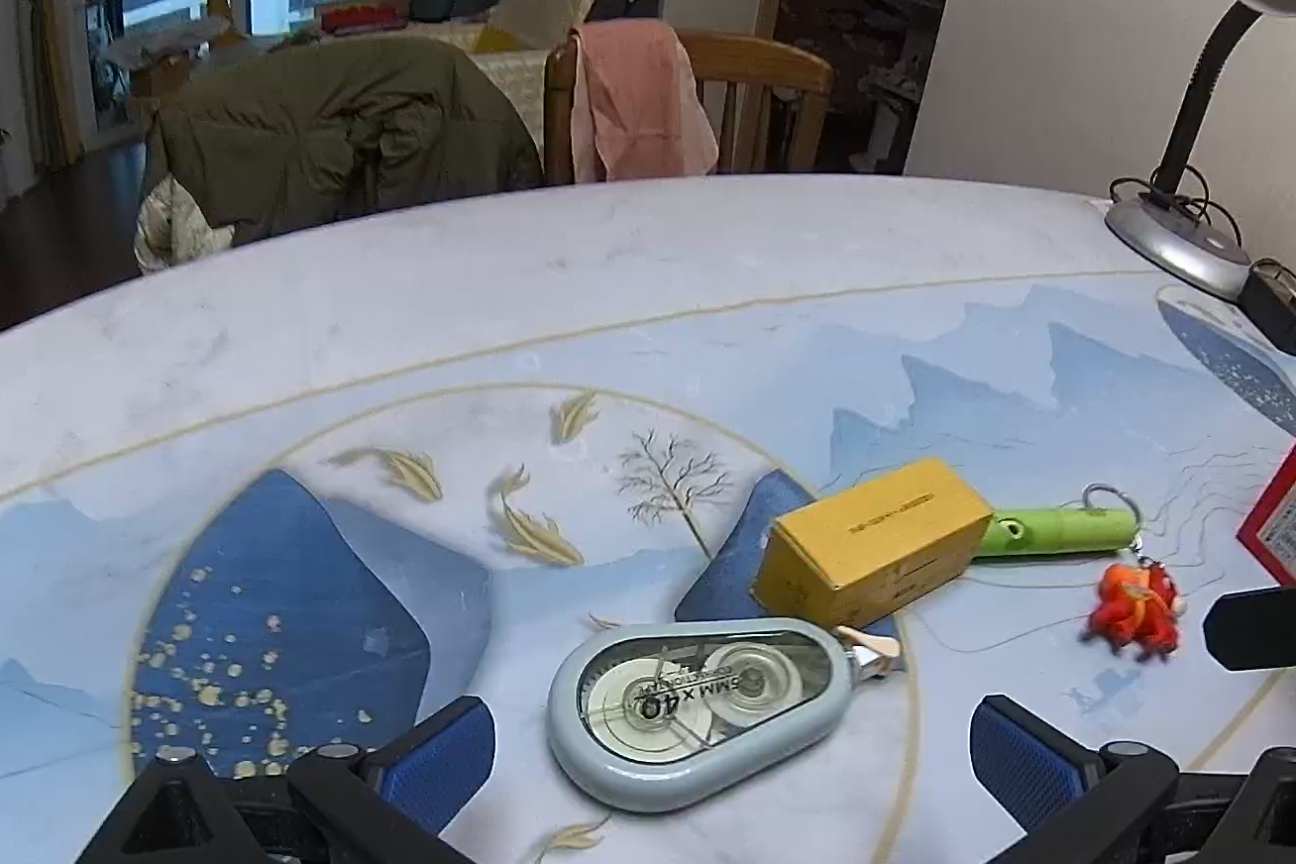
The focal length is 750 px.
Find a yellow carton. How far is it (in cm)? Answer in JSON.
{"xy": [871, 540], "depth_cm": 21.4}
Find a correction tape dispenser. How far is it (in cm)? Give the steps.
Location: (698, 718)
Edges: (547, 726), (846, 705)
Size in the image = √((846 − 547)² + (726 − 705)²) = 300 px
Actual size ≈ 7.9 cm
Distance from the camera = focal length × actual size ÷ size in the image = 750 × 7.9 ÷ 300 = 19.8 cm
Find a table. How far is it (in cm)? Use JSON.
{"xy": [346, 302], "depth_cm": 32.7}
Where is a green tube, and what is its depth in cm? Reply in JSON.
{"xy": [1059, 532], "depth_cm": 25.5}
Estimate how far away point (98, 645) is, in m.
0.175
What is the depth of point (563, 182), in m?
0.952
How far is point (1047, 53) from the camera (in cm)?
84.5
